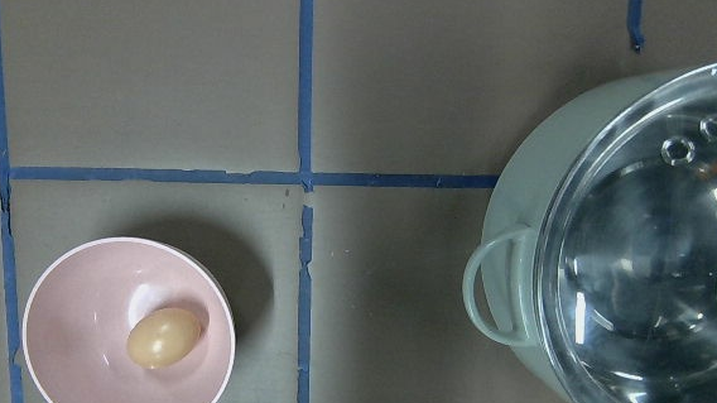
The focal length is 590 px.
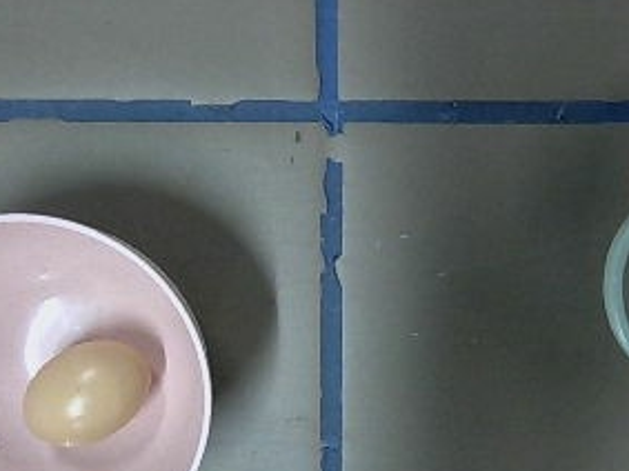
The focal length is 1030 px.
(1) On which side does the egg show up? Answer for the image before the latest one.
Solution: left
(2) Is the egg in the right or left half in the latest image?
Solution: left
